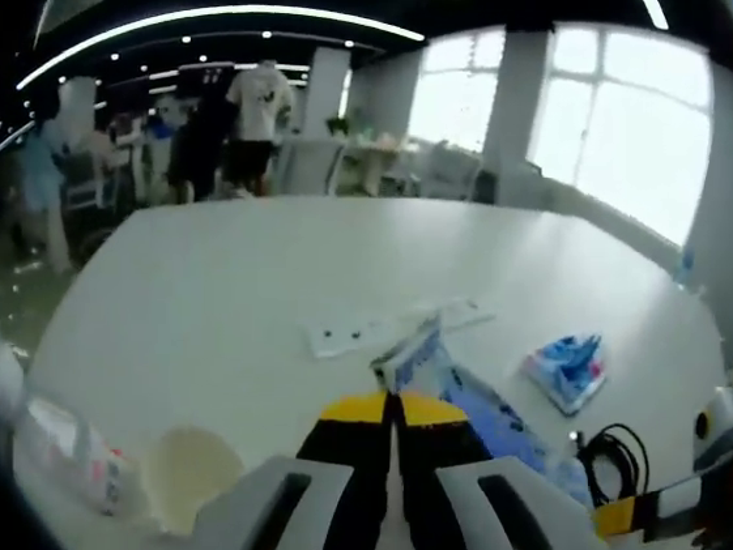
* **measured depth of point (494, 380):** 0.28 m.
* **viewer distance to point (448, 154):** 2.29 m.
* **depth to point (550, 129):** 1.92 m.
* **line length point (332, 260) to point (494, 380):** 0.32 m.
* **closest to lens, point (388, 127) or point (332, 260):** Point (332, 260).
